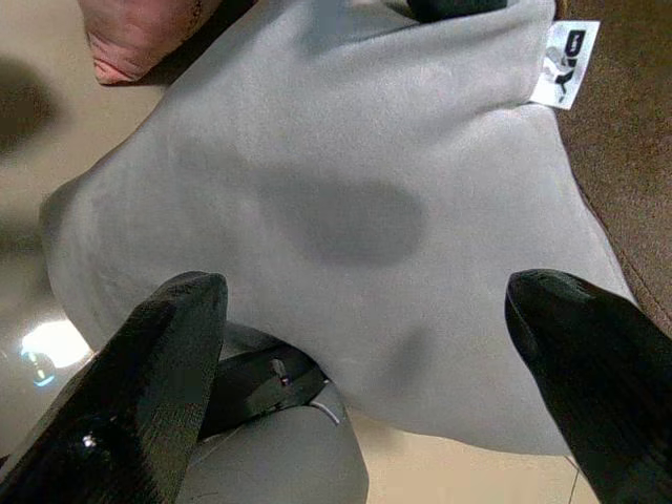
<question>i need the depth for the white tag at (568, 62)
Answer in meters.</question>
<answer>around 0.148 meters</answer>
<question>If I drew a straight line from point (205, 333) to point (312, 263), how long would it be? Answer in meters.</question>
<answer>around 0.091 meters</answer>
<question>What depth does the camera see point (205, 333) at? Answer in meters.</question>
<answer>around 0.091 meters</answer>
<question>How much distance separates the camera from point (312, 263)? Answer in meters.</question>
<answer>around 0.179 meters</answer>
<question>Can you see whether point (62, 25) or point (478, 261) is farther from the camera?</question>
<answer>point (62, 25)</answer>
